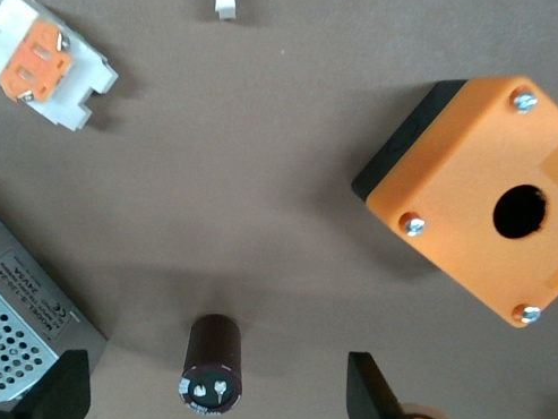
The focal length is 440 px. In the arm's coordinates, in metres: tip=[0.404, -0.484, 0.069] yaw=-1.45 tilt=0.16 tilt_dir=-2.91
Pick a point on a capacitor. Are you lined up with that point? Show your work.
Capacitor: at (211, 384)
Spot straight below the gripper: (224, 288)
Offset right in the picture ≈ -0.005 m
Offset up in the picture ≈ -0.028 m
Picture right, in the arm's axes = (cos(yaw), sin(yaw)) = (cos(-1.45), sin(-1.45)) = (0.121, -0.993)
Picture up, in the arm's axes = (-sin(yaw), cos(yaw)) = (0.993, 0.121)
Move = offset right × picture right + offset up × picture up = -0.005 × (0.121, -0.993) + (-0.028) × (0.993, 0.121) = (-0.028, 0.002) m
New position = tip + move = (0.404, -0.484) + (-0.028, 0.002) = (0.376, -0.482) m
Distance to move = √((-0.028)² + 0.002²) = 0.028 m
Lined up (within 0.02 m)? 0.028 ≥ 0.02, so no
